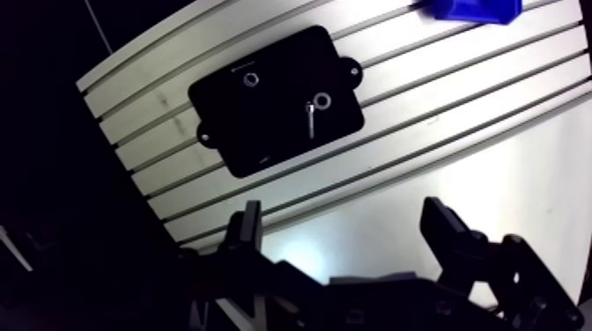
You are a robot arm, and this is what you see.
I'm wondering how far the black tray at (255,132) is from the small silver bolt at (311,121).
approx. 3 inches
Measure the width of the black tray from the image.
approx. 6 inches
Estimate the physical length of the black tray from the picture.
approx. 9 inches
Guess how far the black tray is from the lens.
approx. 18 inches
